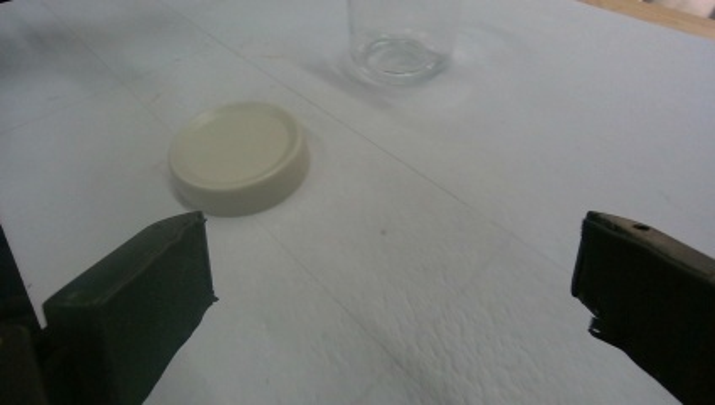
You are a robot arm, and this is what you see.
estimated depth of the jar at x=402, y=39 = 32.8 cm
closer to camera (point x=503, y=56 vs point x=243, y=208) = point x=243, y=208
point-to-point distance the lid at x=236, y=156–the jar at x=402, y=39 = 19.6 cm
